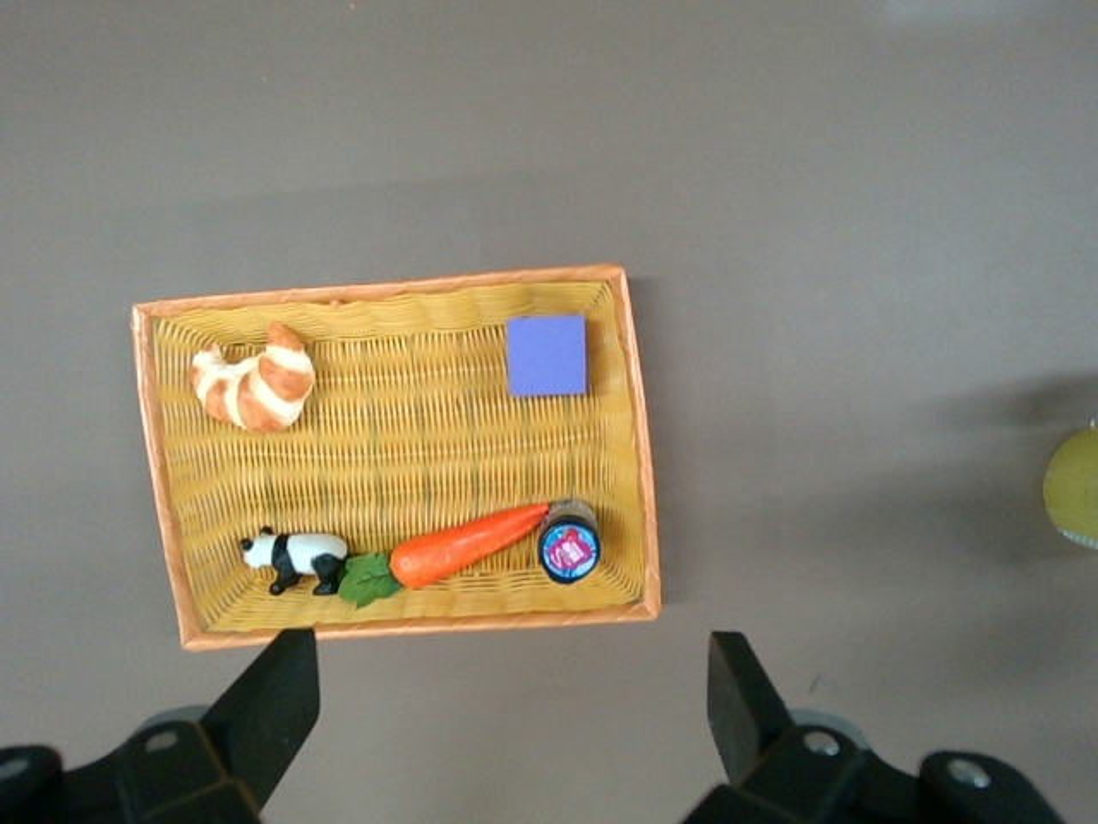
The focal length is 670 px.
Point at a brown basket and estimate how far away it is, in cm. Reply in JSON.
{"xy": [409, 442], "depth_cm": 58.2}
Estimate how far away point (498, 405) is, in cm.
57.7
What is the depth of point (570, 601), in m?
0.543
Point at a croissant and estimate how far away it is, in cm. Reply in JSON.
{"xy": [258, 393], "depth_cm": 53.4}
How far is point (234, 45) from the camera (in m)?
0.565
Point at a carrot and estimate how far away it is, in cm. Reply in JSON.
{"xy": [424, 558], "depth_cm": 55.2}
